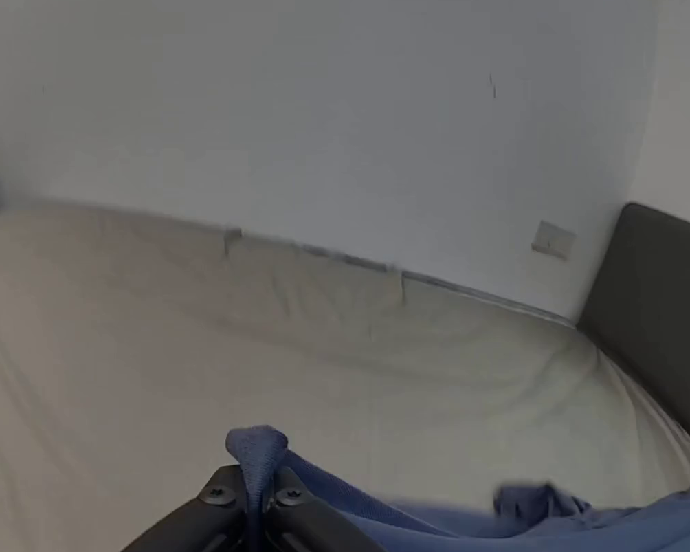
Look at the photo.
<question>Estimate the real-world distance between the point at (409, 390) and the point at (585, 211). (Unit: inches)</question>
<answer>41.6 inches</answer>
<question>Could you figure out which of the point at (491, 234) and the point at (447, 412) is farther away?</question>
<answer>the point at (491, 234)</answer>
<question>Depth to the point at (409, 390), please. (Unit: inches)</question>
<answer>24.8 inches</answer>
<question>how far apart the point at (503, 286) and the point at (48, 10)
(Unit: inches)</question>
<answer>68.9 inches</answer>
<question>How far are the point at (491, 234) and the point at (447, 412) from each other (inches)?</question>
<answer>31.0 inches</answer>
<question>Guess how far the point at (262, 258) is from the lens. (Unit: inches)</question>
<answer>39.1 inches</answer>
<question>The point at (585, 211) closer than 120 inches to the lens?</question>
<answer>yes</answer>
